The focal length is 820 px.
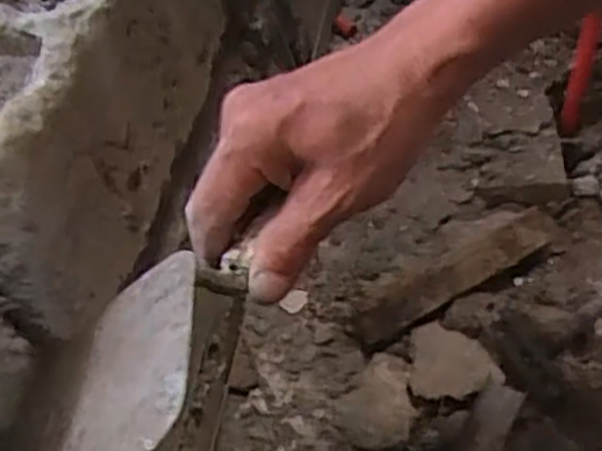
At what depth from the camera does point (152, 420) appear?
0.327 metres

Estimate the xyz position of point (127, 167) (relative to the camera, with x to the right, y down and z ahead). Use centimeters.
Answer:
(-10.5, -3.7, 54.2)

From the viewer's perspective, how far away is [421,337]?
0.786 m

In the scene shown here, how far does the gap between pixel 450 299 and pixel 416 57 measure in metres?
0.480

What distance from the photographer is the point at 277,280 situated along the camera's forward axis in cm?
39.5

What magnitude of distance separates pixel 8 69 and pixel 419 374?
1.421 feet

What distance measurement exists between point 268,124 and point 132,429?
134mm

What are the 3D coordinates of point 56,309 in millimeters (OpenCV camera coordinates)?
(-122, 42, 458)

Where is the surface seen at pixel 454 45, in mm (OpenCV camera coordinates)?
(67, -79, 354)

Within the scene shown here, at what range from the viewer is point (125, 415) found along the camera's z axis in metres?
0.348

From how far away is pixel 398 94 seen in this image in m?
0.364

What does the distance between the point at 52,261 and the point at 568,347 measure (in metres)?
0.498

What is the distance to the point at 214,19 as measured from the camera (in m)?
0.704

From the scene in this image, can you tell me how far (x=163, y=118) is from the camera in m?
0.608

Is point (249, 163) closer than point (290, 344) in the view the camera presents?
Yes

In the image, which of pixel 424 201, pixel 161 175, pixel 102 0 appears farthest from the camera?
pixel 424 201

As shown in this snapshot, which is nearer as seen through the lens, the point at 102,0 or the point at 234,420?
the point at 102,0

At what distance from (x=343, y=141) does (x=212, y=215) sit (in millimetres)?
72

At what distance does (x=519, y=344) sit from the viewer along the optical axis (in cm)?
74.6

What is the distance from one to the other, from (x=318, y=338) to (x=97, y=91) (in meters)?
0.388

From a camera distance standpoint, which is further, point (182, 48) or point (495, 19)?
point (182, 48)

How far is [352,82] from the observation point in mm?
372

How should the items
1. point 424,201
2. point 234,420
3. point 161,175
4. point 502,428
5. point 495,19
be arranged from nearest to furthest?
point 495,19 → point 161,175 → point 502,428 → point 234,420 → point 424,201
